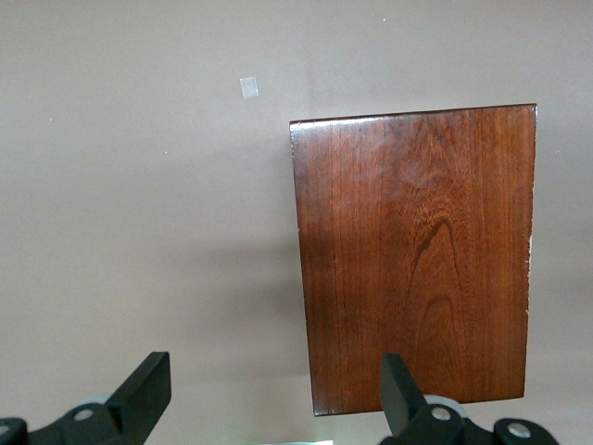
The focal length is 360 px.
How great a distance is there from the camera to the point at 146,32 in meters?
0.537

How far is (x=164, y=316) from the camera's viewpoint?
2.031 ft

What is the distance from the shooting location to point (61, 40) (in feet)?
1.761

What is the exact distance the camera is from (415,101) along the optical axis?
1.853 ft

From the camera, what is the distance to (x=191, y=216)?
0.590 metres

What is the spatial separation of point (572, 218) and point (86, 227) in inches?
32.08

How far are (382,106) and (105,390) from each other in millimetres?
687

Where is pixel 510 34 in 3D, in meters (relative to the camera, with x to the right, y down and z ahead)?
(0.327, -0.296, 0.550)

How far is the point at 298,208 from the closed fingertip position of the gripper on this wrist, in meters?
0.231

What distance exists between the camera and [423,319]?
40.8cm

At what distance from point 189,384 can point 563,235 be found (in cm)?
70.5

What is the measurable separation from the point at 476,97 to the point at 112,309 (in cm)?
69.8

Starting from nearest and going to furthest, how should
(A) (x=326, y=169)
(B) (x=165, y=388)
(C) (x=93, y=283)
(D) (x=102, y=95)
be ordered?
(B) (x=165, y=388) → (A) (x=326, y=169) → (D) (x=102, y=95) → (C) (x=93, y=283)

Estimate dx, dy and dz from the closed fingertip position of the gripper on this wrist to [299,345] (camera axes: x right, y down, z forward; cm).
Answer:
(1.1, 14.8, 47.0)

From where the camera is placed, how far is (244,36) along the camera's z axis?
541 mm

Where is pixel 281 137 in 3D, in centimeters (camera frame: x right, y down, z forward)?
(-2.9, -14.1, 57.0)

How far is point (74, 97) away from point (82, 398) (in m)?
0.519

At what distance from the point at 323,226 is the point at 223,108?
293mm

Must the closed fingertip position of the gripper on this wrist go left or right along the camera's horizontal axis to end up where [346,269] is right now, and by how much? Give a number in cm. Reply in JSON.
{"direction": "right", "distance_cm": 6.2}

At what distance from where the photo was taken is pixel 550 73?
0.561 metres

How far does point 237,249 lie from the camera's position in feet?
1.972

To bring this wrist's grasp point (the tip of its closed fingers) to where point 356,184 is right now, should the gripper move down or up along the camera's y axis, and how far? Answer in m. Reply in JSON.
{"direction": "up", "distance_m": 0.106}

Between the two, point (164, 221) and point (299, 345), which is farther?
point (299, 345)

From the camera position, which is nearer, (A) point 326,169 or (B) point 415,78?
(A) point 326,169

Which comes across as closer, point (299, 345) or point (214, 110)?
point (214, 110)

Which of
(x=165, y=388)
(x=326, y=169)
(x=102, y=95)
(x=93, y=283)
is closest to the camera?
(x=165, y=388)

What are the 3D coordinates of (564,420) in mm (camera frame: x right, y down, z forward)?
(502, 367, 675)
